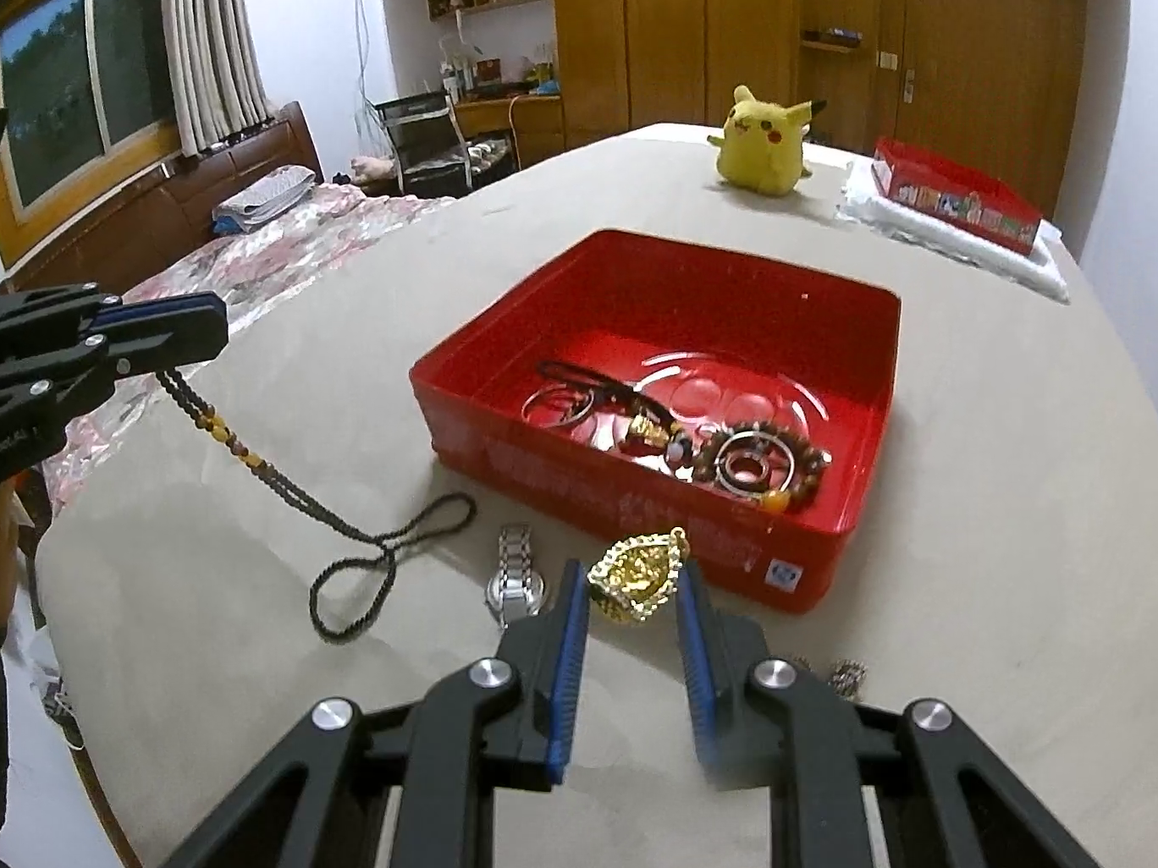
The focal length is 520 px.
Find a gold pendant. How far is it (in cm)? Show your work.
Location: (632, 582)
Opposite edges: (602, 611), (683, 529)
Size in pixels = sqrt((683 - 602)^2 + (611 - 529)^2) = 115 px
Physical size ≈ 3.0 cm
Depth = focal length * physical size / size in pixels = 520 * 3.0 / 115 = 13.6 cm
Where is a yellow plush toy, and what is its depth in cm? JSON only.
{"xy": [759, 146], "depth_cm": 60.7}
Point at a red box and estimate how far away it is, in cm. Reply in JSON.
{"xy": [726, 337], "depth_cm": 39.5}
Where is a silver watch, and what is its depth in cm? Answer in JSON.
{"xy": [515, 593], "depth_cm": 24.1}
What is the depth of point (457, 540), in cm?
27.3
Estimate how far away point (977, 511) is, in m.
0.273
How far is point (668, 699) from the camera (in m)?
0.210
